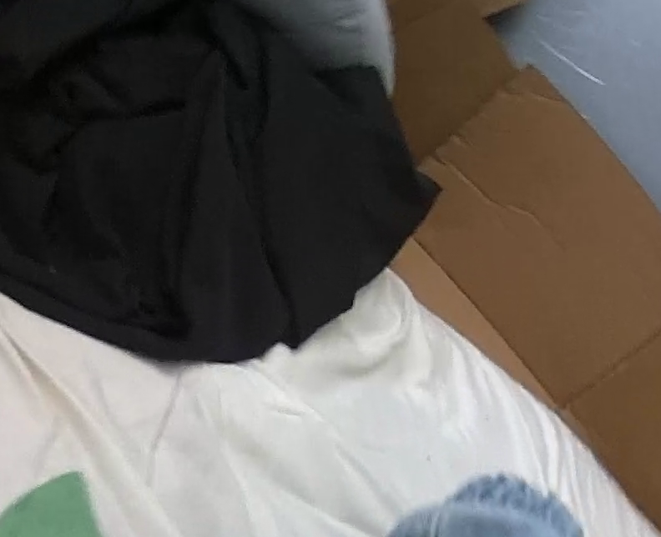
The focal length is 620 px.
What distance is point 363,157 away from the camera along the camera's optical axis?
1.134ft

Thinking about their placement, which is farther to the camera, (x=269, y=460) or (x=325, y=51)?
(x=325, y=51)

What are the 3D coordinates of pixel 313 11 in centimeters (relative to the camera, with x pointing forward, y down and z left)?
(33.8, -15.1, 0.6)

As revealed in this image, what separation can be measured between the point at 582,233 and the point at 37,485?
1.712ft

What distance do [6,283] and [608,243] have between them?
20.28 inches

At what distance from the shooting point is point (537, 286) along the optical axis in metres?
0.595

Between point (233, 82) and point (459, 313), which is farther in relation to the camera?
point (459, 313)

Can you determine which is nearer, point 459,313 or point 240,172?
point 240,172

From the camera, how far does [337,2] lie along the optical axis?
1.109 ft

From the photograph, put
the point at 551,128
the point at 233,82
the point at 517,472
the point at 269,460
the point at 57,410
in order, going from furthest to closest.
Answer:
the point at 551,128
the point at 517,472
the point at 233,82
the point at 269,460
the point at 57,410

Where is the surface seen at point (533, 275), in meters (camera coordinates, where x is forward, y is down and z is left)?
(0.593, 0.000, -0.200)

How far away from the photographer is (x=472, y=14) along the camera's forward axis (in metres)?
0.519

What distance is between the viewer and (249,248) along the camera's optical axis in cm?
29.4

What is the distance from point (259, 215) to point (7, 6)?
17.6 cm

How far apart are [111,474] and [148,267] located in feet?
0.320

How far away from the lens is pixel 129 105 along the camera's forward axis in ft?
0.931

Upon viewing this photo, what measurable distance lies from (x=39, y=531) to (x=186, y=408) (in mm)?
88

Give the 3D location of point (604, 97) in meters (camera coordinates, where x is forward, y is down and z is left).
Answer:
(0.535, -0.173, -0.258)

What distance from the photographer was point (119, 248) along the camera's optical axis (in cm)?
26.5

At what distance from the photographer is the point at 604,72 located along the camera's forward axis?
52.7cm

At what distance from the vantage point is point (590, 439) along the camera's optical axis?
60.9cm

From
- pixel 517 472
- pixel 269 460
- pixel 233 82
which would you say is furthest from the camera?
pixel 517 472

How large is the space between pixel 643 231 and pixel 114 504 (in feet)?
1.717
